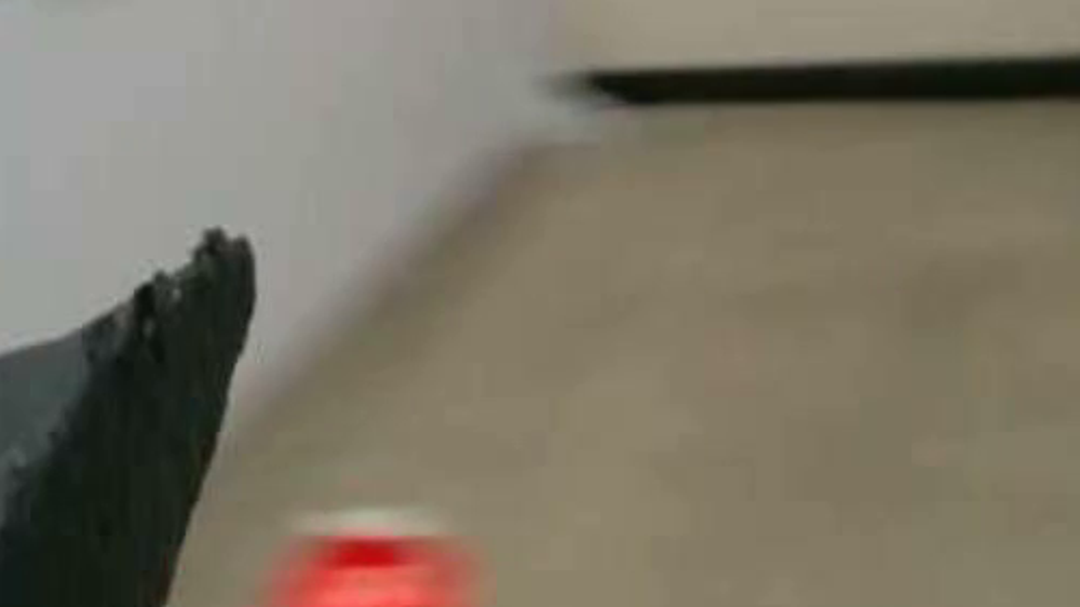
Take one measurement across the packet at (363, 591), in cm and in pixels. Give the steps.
Real size ≈ 18.5 cm
Edges: (262, 591), (482, 591)
Size in pixels = 482 − 262 = 220 px
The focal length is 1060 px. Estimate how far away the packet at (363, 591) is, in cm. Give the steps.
Depth = focal length × real size / size in pixels = 1060 × 18.5 / 220 = 89.1 cm
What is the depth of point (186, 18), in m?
1.125
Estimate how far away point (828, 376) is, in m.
1.071
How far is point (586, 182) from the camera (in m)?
1.566
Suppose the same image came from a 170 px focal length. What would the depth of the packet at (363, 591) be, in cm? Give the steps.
Depth = focal length × real size / size in pixels = 170 × 18.5 / 220 = 14.3 cm
